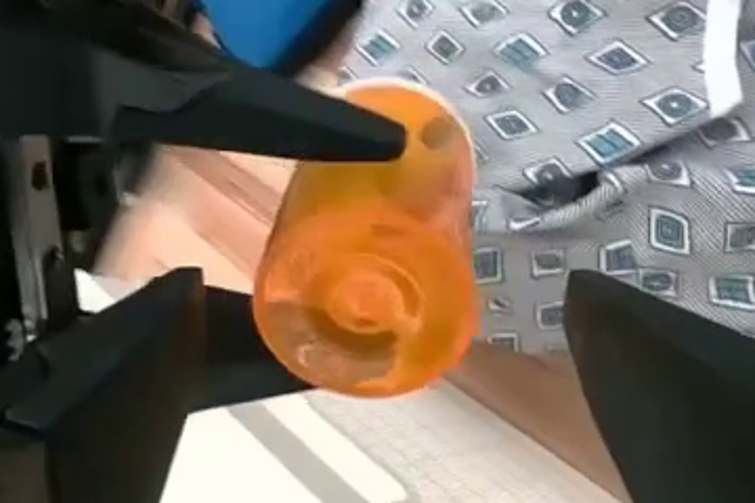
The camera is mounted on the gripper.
Horizontally, the grey-white dotted garment at [657, 72] is offset from the gripper to the right.
Along the camera's viewing axis, the grey-white dotted garment at [657, 72] is 28.4 centimetres out.
